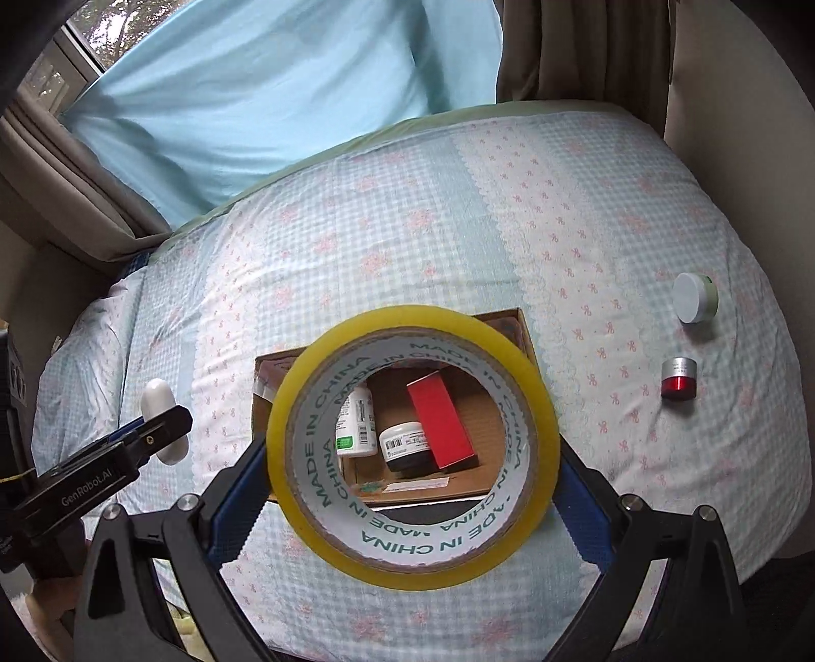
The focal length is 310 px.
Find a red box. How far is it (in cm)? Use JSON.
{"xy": [441, 425], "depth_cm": 33.0}
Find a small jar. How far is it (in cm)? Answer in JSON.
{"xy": [405, 446], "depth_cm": 32.2}
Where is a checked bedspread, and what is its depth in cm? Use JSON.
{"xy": [408, 245], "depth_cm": 46.6}
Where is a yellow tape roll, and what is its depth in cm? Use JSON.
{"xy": [306, 377], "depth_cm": 9.6}
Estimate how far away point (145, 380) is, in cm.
56.9
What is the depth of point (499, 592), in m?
0.272
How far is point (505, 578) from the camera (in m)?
0.279
